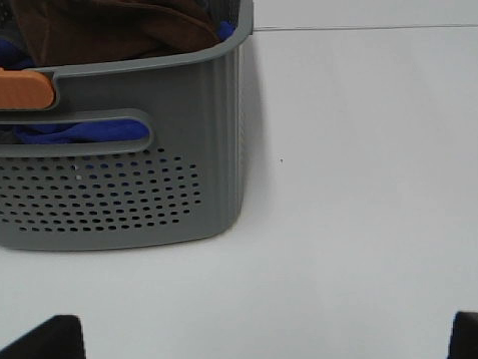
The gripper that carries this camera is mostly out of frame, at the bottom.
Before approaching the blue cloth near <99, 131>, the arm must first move 11cm to the left and 1cm up.
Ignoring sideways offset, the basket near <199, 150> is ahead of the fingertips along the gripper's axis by 26cm.
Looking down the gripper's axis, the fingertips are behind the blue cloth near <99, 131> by 24cm.
